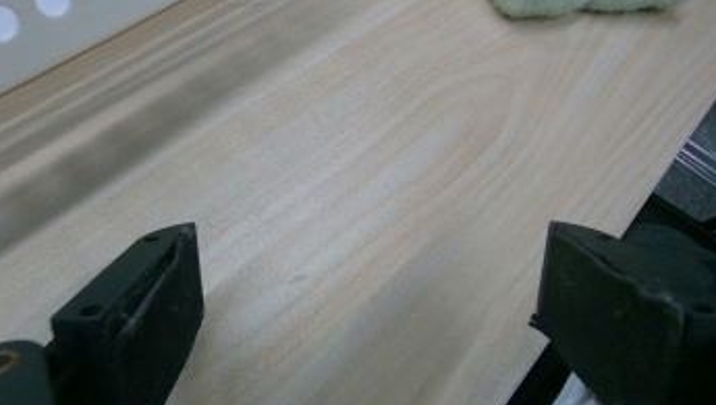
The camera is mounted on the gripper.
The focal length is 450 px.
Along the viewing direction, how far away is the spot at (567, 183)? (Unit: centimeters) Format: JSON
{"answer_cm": 15.0}

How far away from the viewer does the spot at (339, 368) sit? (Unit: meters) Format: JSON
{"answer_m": 0.107}

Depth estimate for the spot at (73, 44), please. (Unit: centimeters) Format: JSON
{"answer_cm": 12.8}

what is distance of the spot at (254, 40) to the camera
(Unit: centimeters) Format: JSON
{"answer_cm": 15.3}

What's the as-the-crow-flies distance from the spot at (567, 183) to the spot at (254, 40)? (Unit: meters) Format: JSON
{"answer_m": 0.114}

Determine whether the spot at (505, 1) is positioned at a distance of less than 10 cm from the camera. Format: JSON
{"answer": false}

